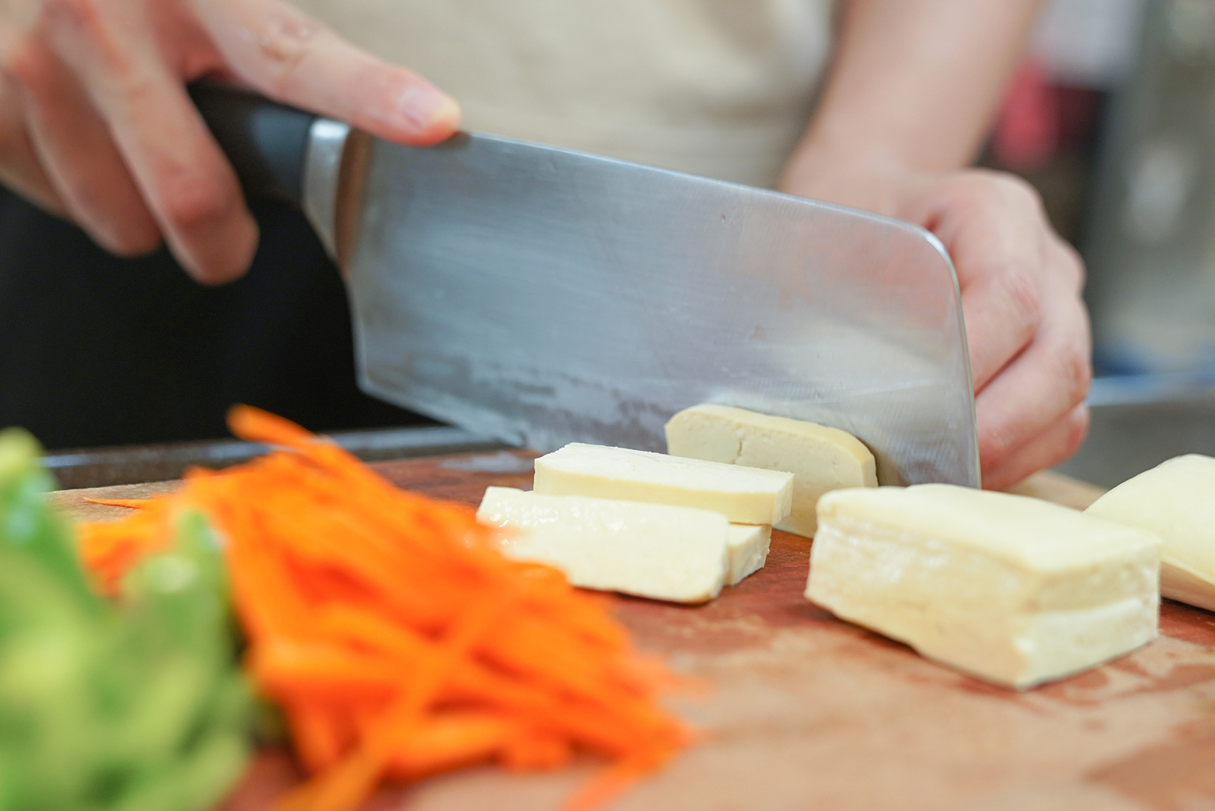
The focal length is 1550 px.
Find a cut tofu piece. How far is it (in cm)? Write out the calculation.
Position in the image: (986, 579)
Edges: (811, 549), (1158, 608)
Apparent size = √((1158 − 811)² + (608 − 549)²) = 352 px
Physical size ≈ 7.5 cm
Distance = focal length × physical size / apparent size = 1550 × 7.5 / 352 = 33.0 cm
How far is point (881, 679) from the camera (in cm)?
32.2
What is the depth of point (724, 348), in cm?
40.1
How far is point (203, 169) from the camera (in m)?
0.455
